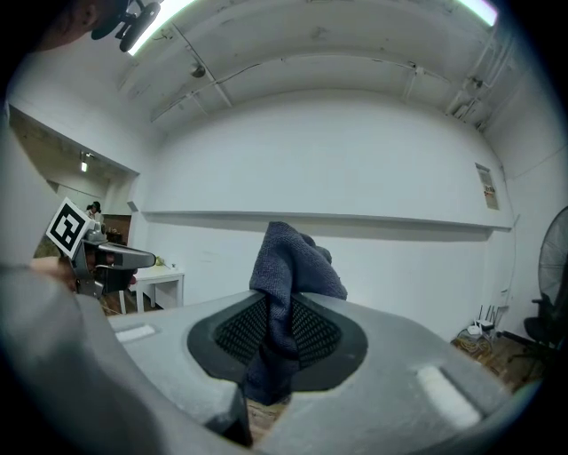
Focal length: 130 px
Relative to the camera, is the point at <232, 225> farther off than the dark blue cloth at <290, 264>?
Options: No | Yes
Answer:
Yes
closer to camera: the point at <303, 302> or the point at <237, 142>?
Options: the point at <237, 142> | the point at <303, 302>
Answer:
the point at <303, 302>
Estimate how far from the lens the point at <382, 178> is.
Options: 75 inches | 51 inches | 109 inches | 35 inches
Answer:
35 inches
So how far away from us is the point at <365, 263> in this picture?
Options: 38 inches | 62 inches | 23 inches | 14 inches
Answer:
38 inches
